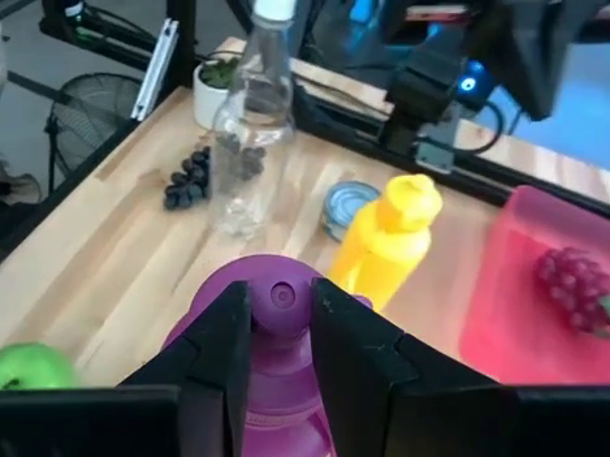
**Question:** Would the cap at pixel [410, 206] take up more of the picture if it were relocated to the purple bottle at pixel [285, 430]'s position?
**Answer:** yes

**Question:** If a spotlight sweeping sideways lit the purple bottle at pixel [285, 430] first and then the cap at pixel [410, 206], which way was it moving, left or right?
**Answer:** right

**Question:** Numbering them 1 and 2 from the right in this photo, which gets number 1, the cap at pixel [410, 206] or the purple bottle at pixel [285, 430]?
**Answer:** the cap

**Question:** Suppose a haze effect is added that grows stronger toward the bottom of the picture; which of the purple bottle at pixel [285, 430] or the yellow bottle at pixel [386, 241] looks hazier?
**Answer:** the purple bottle

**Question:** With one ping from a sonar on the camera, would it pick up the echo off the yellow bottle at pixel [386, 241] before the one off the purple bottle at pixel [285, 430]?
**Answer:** no

